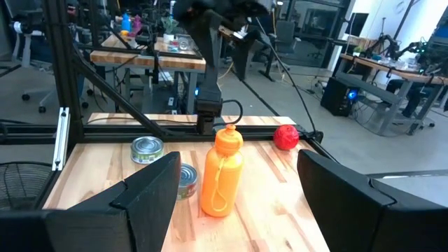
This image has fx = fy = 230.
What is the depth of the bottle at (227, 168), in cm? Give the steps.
Actual size ≈ 7.2 cm
Edge pixels: (204, 164), (242, 171)
Size in pixels = √((242 − 204)² + (171 − 164)²) = 39 px
Depth = focal length × actual size / size in pixels = 230 × 7.2 / 39 = 42.5 cm
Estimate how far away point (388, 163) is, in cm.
244.6
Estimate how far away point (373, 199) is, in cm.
6.2
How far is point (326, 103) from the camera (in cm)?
359.6
